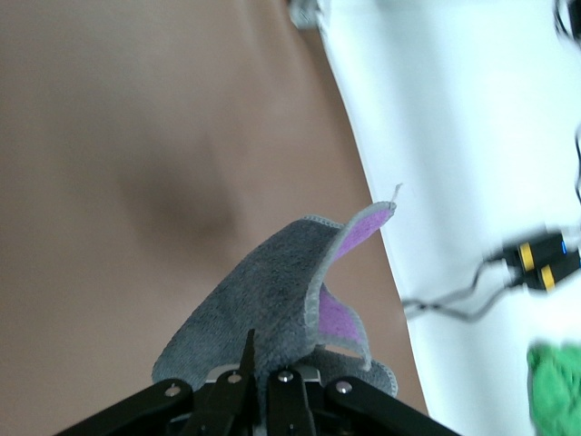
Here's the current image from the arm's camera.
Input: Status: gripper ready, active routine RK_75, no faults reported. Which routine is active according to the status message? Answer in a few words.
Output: Routine RK_75
Input: Distance from pixel <500, 63> to the spot at pixel <273, 301> (cm)?
Output: 64.2 cm.
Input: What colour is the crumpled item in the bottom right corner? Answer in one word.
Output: Green
Input: dist pixel <71, 282> to pixel <310, 54> (cm)?
Output: 43.3 cm.
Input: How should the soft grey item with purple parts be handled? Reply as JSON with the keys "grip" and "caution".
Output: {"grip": "gentle pinch on the thick fabric", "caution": "avoid pulling on the thin purple parts or the loose thread"}
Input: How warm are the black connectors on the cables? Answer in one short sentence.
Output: I can't tell their temperature from a photo.
